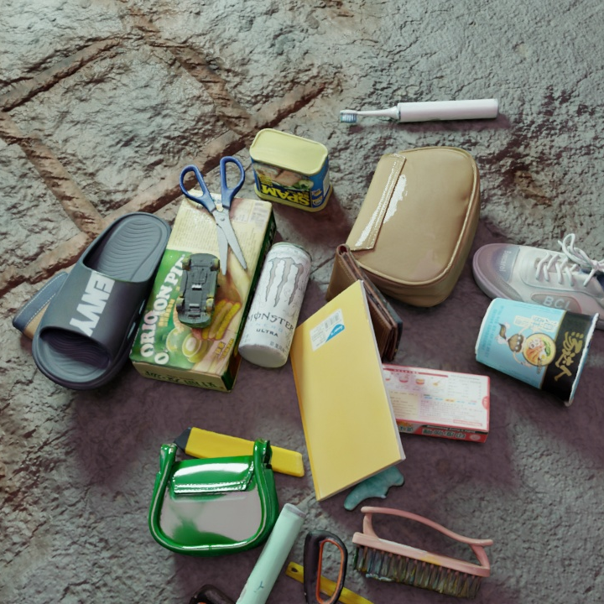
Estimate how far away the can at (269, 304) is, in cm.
92.2
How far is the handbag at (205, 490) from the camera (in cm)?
81.7
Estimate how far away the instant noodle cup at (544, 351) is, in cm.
88.6
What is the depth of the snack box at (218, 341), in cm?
93.4
